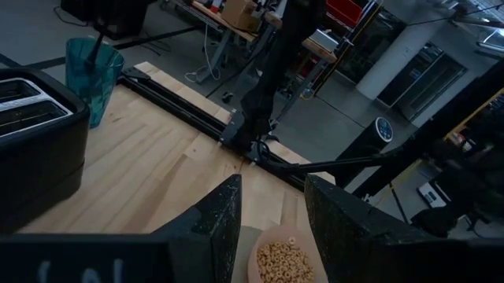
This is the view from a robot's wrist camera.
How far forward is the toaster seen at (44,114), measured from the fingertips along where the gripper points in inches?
7.9
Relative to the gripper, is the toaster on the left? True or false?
True.
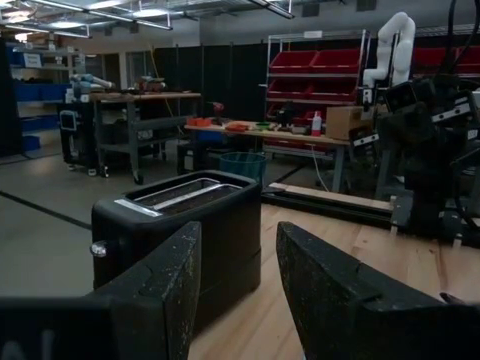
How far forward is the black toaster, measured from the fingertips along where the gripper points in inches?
10.7
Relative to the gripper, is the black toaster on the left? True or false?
True.
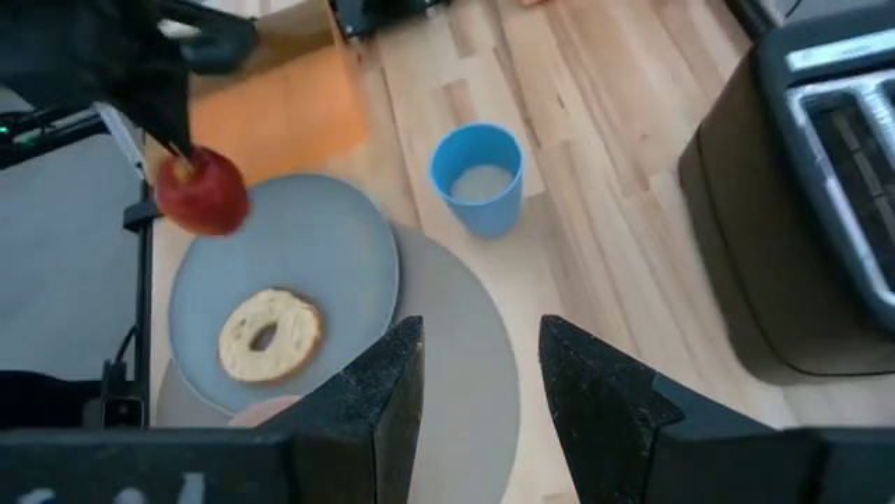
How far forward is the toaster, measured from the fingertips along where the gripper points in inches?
7.2
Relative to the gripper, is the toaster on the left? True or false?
False.
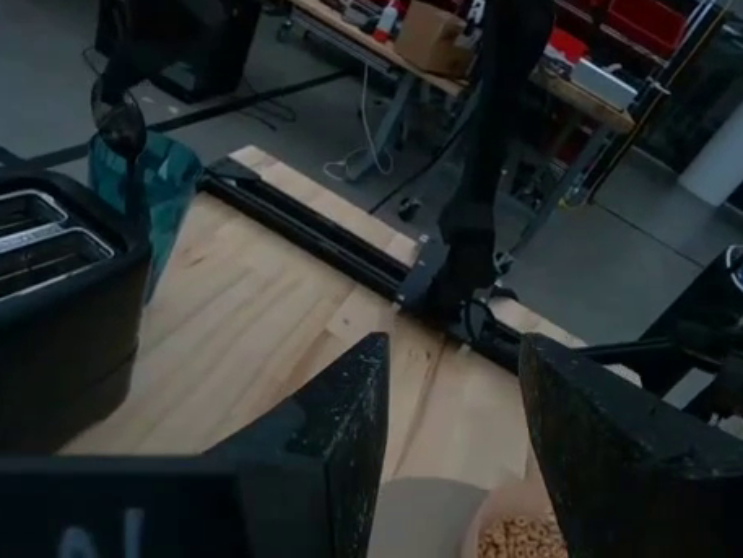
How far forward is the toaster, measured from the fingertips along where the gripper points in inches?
8.0
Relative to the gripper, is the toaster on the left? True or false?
True.
